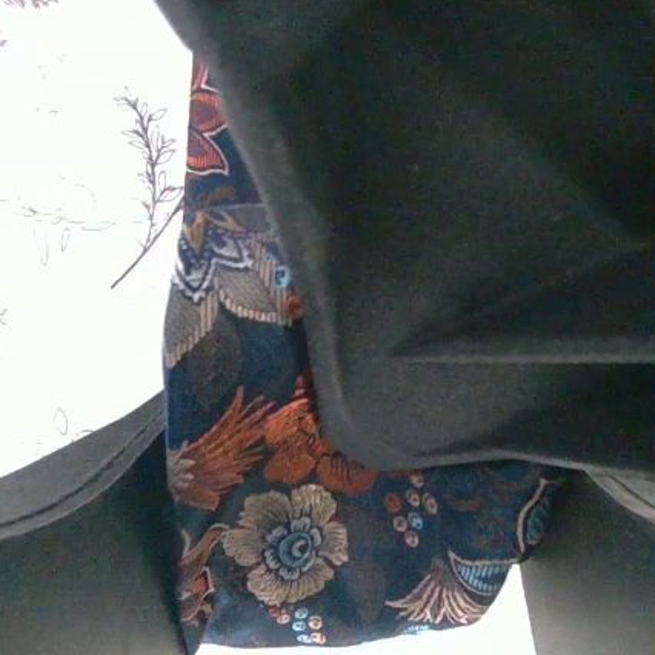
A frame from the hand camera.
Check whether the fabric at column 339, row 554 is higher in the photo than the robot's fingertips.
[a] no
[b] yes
a

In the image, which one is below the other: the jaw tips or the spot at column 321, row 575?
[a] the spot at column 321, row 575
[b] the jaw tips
a

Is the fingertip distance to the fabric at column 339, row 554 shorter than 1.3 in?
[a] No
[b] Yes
a

